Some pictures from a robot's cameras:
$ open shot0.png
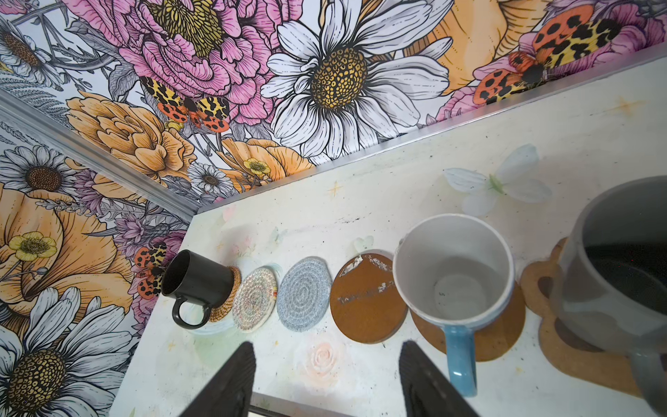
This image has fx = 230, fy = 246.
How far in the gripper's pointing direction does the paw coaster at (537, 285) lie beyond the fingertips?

Something like 113 mm.

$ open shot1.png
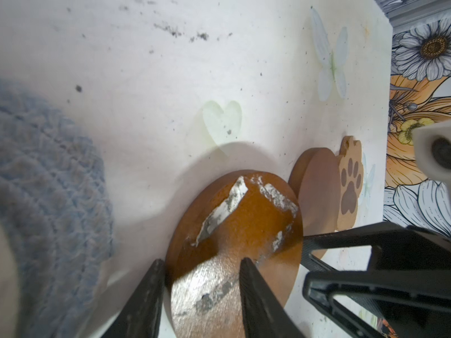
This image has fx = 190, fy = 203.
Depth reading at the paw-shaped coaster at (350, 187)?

It's about 265 mm away.

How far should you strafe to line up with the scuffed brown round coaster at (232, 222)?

About 17 mm right, I think.

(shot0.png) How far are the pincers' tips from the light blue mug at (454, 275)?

roughly 215 mm

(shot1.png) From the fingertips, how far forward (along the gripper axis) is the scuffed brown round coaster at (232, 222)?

Around 19 mm forward.

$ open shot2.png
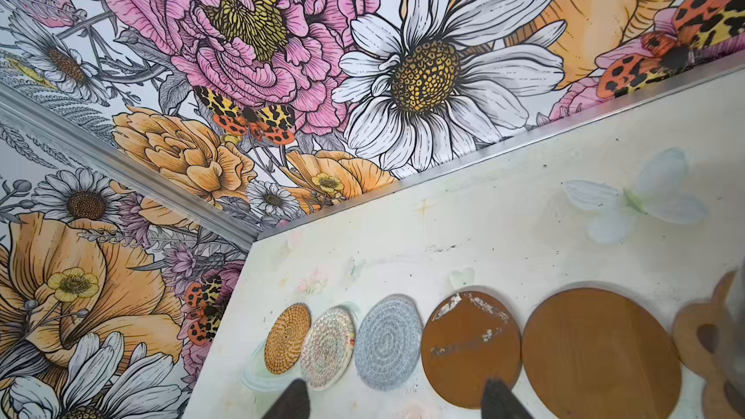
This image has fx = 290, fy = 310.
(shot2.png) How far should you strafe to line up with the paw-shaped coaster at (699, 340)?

226 mm right or so.

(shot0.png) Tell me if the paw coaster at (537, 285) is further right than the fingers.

yep

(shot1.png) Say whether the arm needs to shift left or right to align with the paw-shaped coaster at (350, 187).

From what I can see, right.

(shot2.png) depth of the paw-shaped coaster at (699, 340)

I'd say 214 mm.

